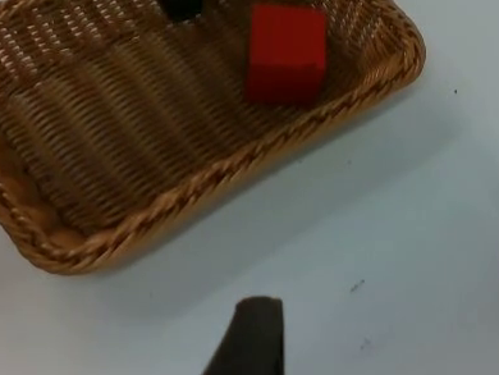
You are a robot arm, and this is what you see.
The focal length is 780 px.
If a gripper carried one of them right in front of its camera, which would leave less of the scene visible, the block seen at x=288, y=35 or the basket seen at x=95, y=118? The basket.
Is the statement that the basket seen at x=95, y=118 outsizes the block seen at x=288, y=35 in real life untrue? No.
